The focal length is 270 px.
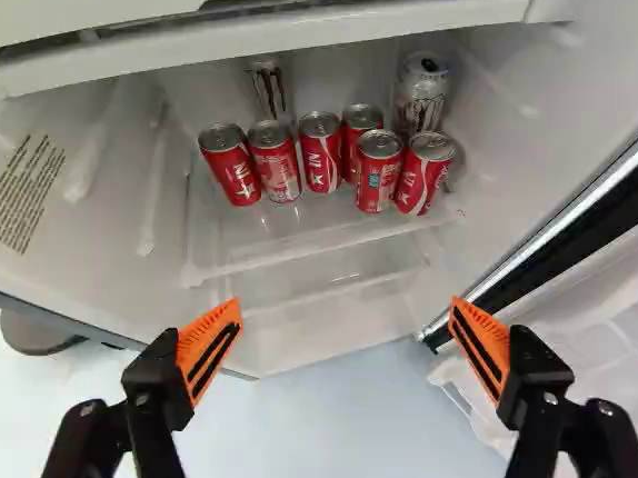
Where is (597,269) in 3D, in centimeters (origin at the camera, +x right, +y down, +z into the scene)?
(25.0, 2.7, 21.2)

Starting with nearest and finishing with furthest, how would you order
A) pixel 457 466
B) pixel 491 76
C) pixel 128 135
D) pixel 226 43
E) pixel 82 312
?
pixel 226 43 < pixel 82 312 < pixel 491 76 < pixel 128 135 < pixel 457 466

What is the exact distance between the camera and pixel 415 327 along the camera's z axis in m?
0.66

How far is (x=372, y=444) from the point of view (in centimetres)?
55.9

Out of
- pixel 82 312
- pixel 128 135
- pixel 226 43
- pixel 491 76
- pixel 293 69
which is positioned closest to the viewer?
pixel 226 43

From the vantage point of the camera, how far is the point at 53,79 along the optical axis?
0.16m

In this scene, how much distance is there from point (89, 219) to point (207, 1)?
0.596 feet

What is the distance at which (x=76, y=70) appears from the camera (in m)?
0.16

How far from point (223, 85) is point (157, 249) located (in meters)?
0.27

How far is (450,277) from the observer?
454mm

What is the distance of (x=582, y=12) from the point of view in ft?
0.57

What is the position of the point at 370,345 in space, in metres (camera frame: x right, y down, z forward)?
(0.131, 0.267, 0.650)

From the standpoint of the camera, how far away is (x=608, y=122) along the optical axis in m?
0.17

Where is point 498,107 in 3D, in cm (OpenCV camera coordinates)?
(19.3, -14.2, 27.1)

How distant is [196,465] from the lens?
568 mm

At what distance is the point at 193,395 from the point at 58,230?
155 mm

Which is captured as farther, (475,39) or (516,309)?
(516,309)

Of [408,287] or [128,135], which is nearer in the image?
[128,135]

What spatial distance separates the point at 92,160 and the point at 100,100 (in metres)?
0.07

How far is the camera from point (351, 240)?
36.4cm

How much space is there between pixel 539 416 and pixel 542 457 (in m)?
0.02

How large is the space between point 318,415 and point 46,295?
23.10 inches

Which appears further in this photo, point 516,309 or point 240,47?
point 516,309
